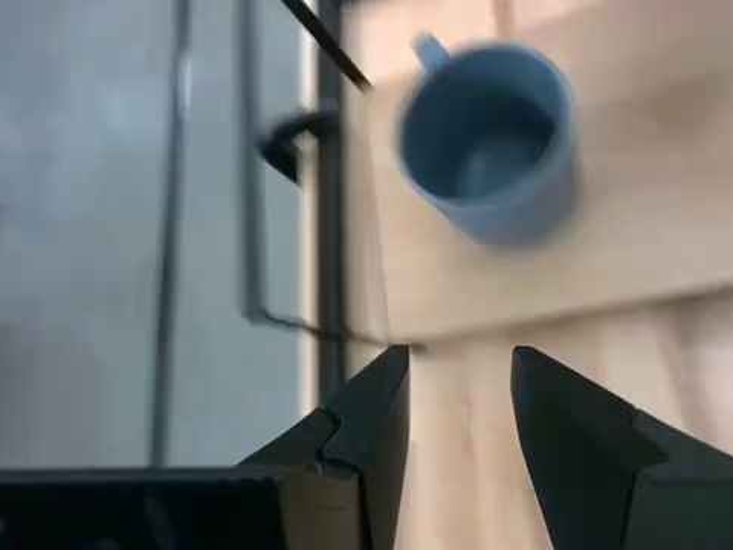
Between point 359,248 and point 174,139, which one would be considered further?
point 174,139

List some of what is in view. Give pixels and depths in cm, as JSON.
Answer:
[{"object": "mug", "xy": [487, 141], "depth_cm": 30.1}]

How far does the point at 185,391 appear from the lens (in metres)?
1.586

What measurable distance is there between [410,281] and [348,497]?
0.283 metres

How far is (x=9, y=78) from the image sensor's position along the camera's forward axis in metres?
2.469

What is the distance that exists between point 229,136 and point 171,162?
0.261m

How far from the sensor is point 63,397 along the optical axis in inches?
72.16

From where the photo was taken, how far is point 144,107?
2.001 meters

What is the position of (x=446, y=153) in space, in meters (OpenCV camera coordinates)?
(0.048, -0.072, 0.290)

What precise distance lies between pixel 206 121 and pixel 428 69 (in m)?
1.737

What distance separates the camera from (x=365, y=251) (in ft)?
1.310

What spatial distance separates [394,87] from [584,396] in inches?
13.35

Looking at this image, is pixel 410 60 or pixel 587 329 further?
pixel 410 60

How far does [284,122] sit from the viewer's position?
0.425m

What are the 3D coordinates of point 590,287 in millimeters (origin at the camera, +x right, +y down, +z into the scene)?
(132, 8, 279)

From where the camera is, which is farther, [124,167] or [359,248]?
[124,167]

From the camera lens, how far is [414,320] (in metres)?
0.326

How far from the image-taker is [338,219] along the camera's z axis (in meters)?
0.411
